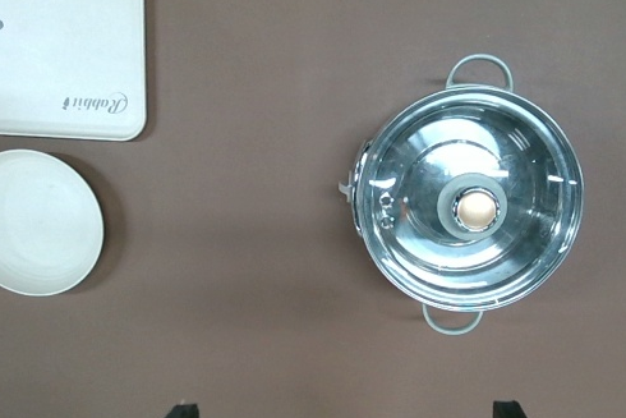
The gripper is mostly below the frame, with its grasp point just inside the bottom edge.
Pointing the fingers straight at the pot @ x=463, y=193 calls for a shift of 3.7 in to the right and 2.3 in up.
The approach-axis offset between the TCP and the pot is 12.8 in.
